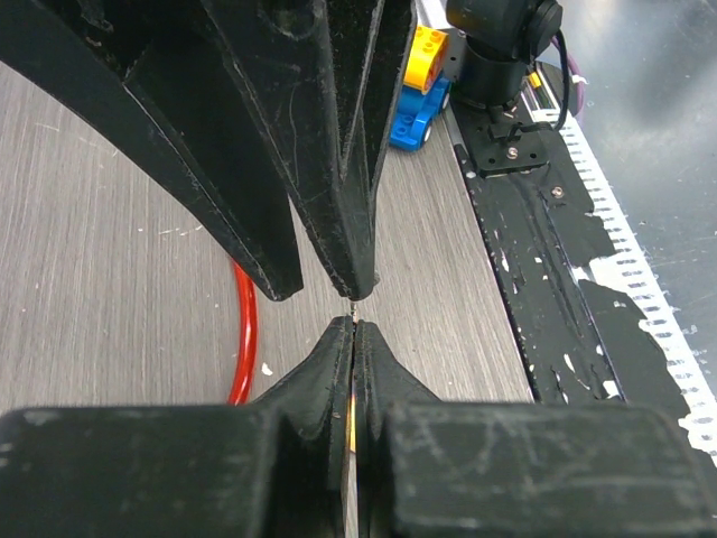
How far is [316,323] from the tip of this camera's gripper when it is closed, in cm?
23.4

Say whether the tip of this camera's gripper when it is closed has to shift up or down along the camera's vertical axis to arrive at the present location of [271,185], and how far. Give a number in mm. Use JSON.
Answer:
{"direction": "up", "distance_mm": 42}

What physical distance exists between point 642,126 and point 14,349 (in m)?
0.592

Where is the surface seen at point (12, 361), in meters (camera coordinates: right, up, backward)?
(-0.261, -0.070, -0.362)

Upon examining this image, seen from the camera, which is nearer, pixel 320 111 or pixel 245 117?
pixel 320 111

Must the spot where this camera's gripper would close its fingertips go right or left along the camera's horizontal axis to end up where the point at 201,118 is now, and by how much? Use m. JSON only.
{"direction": "left", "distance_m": 0.031}

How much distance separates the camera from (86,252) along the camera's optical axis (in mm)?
407

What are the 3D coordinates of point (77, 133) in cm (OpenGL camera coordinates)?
(-27.3, 13.1, -46.8)

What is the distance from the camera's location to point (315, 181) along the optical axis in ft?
0.325

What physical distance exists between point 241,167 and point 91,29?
0.148 feet

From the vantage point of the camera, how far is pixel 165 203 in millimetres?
431

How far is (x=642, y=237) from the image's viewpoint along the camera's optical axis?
41.6 centimetres

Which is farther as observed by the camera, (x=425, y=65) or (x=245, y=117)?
(x=425, y=65)

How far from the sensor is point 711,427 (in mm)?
341

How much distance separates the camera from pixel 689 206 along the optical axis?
0.431 meters

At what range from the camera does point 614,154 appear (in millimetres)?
460

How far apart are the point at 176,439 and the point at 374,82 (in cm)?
11.3

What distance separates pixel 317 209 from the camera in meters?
0.105

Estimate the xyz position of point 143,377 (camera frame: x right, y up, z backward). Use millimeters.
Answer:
(-159, -80, -358)

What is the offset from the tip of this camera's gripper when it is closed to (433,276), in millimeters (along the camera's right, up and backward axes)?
(64, 13, -250)

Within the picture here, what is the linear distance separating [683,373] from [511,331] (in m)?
0.130

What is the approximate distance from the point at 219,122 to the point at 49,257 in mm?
372

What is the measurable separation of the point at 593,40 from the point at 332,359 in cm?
57.7

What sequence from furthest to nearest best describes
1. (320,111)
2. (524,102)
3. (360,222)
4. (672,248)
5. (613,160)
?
(524,102)
(613,160)
(672,248)
(360,222)
(320,111)

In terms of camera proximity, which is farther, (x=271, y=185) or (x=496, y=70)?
(x=496, y=70)

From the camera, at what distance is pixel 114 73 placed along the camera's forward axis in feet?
0.278

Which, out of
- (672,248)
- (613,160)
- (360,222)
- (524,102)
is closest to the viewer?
(360,222)
